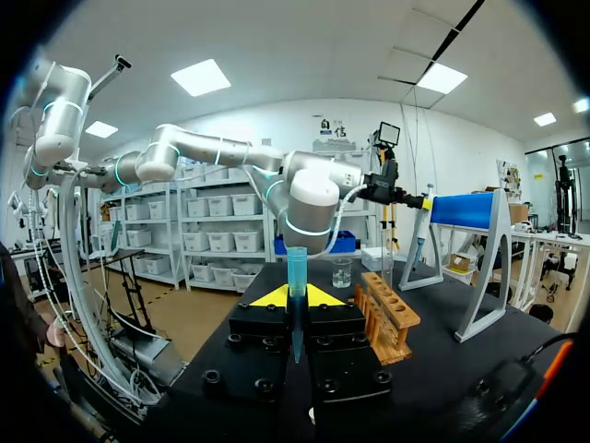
In terms of distance to the camera, between the surface at (213, 183) and the surface at (199, 260) the larger belongs to the surface at (199, 260).
In terms of distance to the camera, between the surface at (329, 95) and the surface at (312, 179) the larger belongs to the surface at (329, 95).
In terms of distance to the camera, between the surface at (284, 70) and the surface at (235, 109) the larger belongs to the surface at (235, 109).
